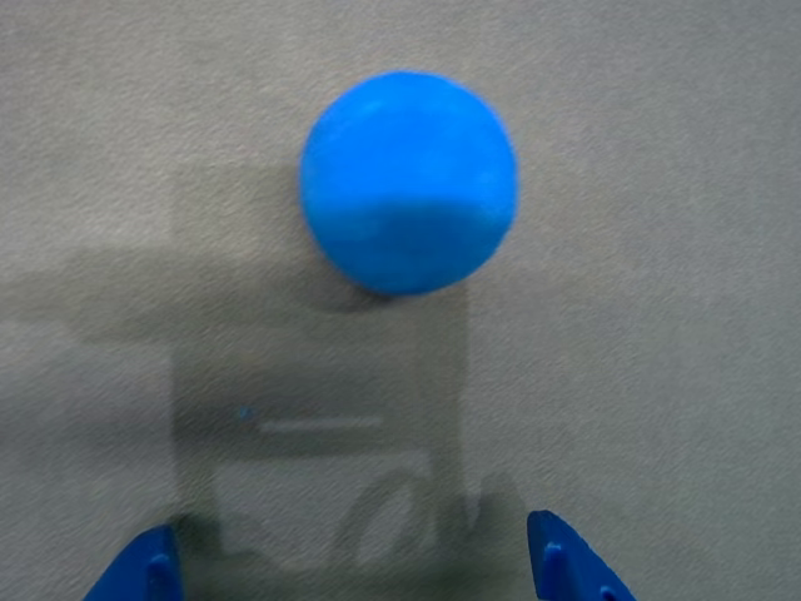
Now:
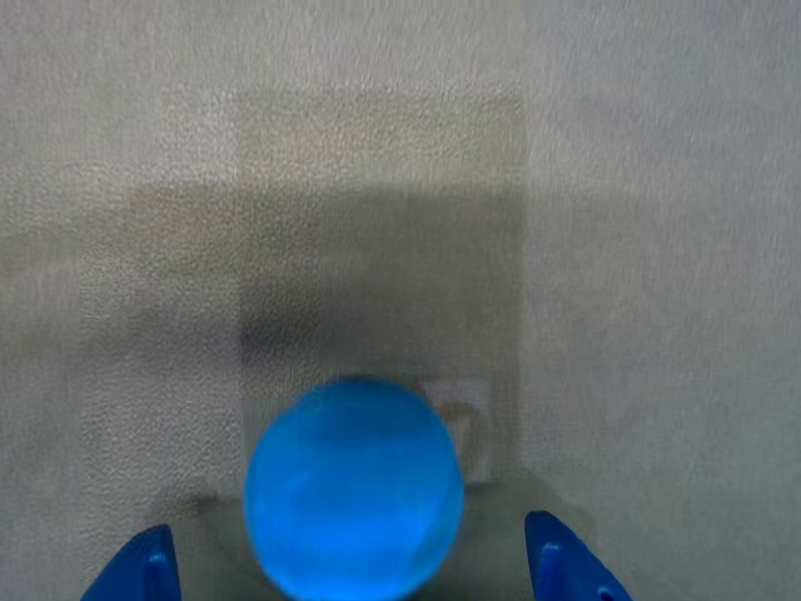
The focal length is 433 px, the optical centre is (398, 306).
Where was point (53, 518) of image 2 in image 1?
[28, 317]
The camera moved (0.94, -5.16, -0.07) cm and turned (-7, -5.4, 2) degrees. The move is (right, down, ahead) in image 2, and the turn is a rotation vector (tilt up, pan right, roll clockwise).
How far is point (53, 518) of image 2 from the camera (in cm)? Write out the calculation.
Match in image 1: (28, 317)
Lens distortion: small
Without the rotation = (28, 317) rotated by (7, 5.4, -2) degrees = (92, 276)
Disparity in y = 276 - 518 = -242 px
Pixels from centre = 276 - 306 = -30 px
Depth = (focal length * move down - pixels from centre * move ahead) / disparity = (433 * (-5.16) - (-30) * (-0.07)) / (-242) = (-2234.28 - 2.1) / (-242) = -2236.38 / (-242) = 9.2 cm
